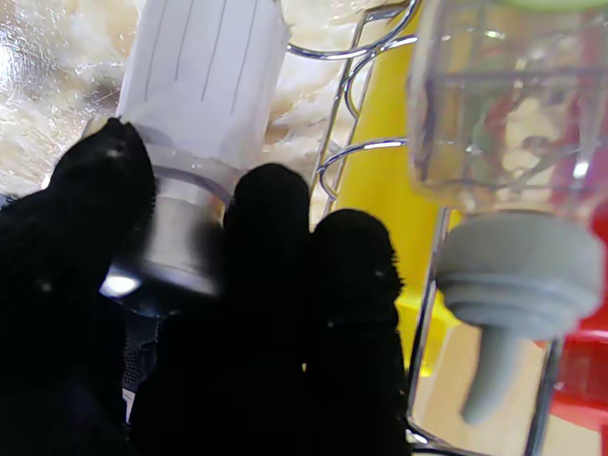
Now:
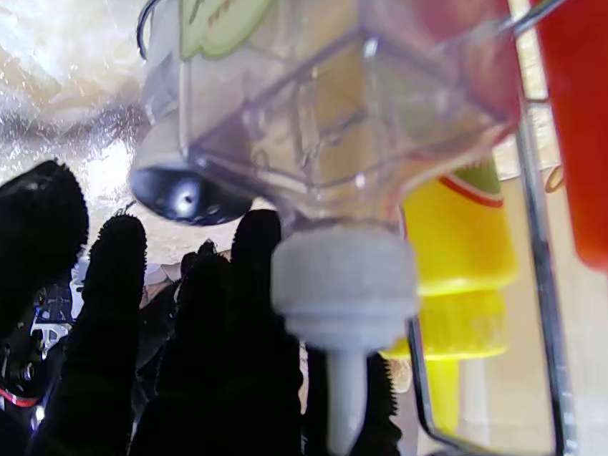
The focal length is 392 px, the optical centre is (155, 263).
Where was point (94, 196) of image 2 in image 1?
hidden
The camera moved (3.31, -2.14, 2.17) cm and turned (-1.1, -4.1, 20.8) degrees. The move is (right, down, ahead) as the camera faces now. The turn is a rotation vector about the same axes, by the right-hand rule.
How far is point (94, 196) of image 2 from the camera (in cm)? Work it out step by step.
In image 1: hidden, so can't triangulate
Estimated depth ≈ 41.8 cm
